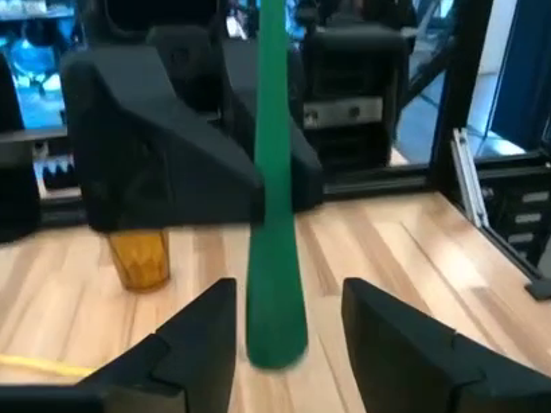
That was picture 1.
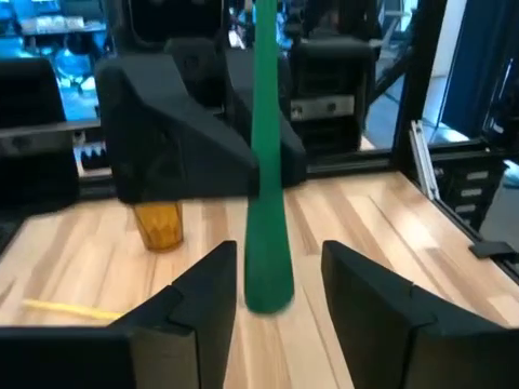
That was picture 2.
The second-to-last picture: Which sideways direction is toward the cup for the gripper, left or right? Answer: left
